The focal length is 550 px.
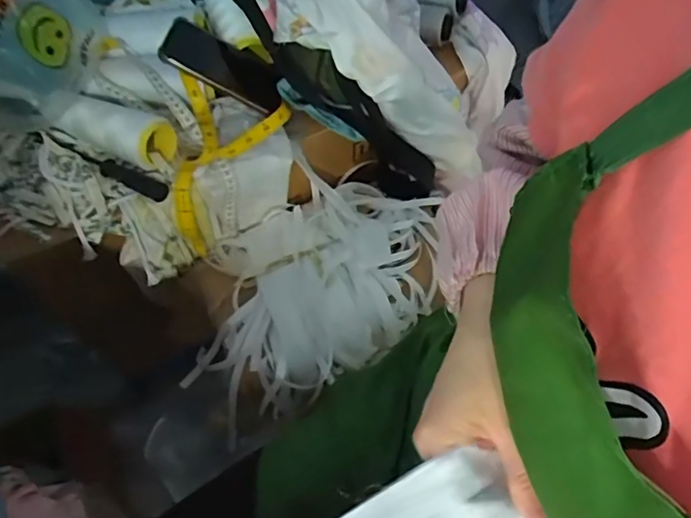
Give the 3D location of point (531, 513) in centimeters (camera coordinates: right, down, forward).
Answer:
(9.2, 12.5, 26.8)

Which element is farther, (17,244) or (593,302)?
(17,244)

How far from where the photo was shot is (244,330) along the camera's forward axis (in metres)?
0.682

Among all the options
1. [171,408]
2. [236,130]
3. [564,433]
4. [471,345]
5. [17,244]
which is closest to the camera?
[564,433]

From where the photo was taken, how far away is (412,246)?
745 mm

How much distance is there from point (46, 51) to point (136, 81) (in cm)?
10.8

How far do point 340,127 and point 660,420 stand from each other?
569 millimetres

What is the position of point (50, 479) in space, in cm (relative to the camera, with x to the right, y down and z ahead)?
(-47.6, 35.7, 91.7)

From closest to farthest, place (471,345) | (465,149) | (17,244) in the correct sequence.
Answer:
(471,345)
(17,244)
(465,149)

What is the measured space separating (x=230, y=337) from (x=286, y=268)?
109 mm

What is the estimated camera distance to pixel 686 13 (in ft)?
0.637

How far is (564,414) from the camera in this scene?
0.740ft

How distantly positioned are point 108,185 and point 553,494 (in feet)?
1.882

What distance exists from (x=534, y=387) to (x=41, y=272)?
609 mm

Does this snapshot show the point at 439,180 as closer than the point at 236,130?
No

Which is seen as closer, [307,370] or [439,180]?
[307,370]

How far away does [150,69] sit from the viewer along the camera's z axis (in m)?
0.678

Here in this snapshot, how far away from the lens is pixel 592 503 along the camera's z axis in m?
0.215

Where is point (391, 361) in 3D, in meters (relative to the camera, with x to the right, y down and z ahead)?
(0.043, 0.095, 0.511)

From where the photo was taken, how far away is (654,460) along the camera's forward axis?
0.632 ft

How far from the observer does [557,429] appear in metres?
0.230

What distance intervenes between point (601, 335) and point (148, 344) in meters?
0.799

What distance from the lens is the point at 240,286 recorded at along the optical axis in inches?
27.98
